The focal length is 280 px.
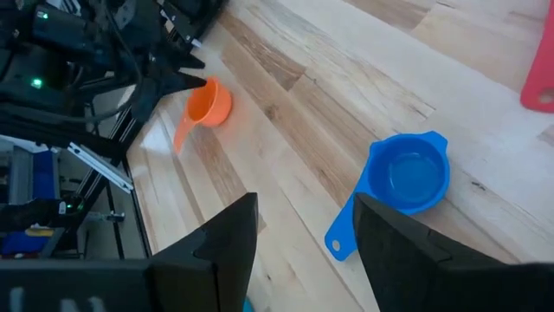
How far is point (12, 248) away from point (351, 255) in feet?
9.335

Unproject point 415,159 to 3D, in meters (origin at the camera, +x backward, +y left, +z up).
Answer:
(-0.251, -0.121, 0.001)

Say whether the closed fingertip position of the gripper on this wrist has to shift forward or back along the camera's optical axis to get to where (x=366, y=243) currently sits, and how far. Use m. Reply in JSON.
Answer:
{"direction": "back", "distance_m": 0.019}

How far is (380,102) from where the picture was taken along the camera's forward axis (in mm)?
292

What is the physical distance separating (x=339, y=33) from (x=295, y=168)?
0.176 meters

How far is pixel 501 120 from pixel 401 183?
9.3cm

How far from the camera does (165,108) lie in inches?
22.74

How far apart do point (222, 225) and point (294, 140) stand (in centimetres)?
28.0

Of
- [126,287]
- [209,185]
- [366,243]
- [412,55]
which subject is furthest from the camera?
[209,185]

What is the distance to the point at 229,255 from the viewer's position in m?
0.067

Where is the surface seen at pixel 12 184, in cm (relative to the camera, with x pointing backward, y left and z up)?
(-210.4, 203.8, -18.5)

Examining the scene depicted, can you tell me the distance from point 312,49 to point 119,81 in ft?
1.285

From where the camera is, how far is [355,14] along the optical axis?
1.105 ft

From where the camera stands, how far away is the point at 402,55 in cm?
28.8

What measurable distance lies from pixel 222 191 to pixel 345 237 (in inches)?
8.52

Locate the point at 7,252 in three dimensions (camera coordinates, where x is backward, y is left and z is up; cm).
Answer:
(-210.5, 207.4, -70.2)

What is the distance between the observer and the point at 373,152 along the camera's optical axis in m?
0.249

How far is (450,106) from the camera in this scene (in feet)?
0.820

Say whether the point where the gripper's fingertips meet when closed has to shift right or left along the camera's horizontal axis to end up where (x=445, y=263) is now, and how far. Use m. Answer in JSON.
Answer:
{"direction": "right", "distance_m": 0.024}

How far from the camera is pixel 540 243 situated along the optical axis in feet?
0.640

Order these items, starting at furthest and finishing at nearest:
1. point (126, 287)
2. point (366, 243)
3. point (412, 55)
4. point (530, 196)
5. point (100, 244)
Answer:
point (100, 244), point (412, 55), point (530, 196), point (366, 243), point (126, 287)

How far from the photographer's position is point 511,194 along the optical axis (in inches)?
8.28

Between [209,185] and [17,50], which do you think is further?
[209,185]

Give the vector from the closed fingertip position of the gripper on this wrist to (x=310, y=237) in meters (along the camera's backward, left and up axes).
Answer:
(-0.198, -0.022, -0.066)

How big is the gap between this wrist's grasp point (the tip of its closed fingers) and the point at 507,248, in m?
0.190

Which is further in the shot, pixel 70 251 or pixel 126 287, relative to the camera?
pixel 70 251

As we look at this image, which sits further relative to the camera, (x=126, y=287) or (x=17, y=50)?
(x=17, y=50)
